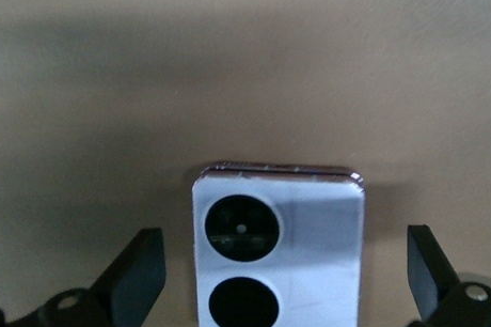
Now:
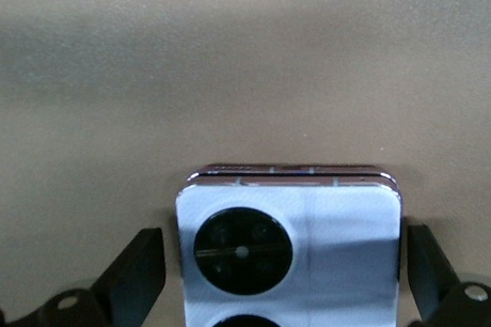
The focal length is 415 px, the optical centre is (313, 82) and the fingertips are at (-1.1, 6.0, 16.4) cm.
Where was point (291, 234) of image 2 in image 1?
[278, 217]
